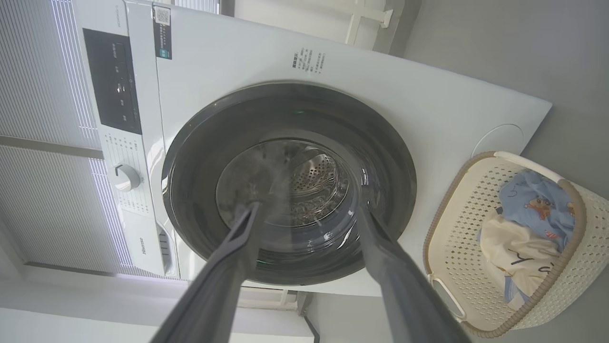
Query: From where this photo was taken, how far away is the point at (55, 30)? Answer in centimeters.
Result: Roughly 105.0 centimeters from the viewpoint.
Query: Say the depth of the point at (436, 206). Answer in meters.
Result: Looks like 0.518 meters.
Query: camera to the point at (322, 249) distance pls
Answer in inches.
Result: About 22.4 inches.
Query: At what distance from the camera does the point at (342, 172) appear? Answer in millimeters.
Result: It's 492 millimeters away.
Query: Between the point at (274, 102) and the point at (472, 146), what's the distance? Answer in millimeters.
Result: 383 millimeters
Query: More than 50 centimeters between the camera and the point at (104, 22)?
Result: no
